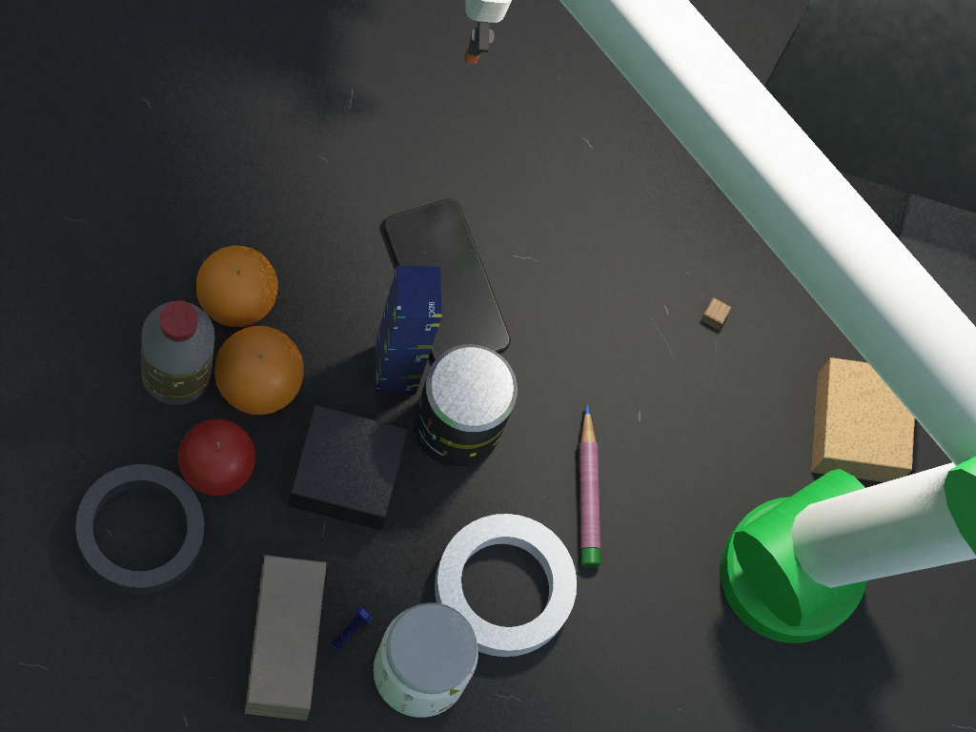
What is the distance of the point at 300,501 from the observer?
2196mm

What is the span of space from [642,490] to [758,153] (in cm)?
49.2

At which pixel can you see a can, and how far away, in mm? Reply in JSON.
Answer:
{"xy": [464, 405], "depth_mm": 2148}

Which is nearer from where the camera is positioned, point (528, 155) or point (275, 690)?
point (275, 690)

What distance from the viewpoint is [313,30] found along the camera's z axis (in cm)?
235.5

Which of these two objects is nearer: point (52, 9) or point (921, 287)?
point (921, 287)

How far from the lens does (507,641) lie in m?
2.18

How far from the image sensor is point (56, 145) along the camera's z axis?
2291 millimetres

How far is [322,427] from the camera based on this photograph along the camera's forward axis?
219.9 centimetres

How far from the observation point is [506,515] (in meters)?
2.21

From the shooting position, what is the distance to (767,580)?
84.85 inches

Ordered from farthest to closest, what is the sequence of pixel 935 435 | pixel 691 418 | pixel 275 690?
pixel 691 418, pixel 275 690, pixel 935 435

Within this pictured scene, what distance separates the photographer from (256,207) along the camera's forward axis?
7.535ft

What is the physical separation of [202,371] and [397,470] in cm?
17.8

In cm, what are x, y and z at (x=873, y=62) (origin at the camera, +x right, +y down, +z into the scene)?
(29.7, -23.4, 207.3)

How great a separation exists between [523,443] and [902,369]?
1.792 feet

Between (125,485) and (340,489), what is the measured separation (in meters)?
0.18

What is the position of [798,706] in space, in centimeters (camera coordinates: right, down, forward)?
(25.6, 28.1, 221.9)

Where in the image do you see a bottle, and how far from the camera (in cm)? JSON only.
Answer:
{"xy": [176, 353], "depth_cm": 213.3}
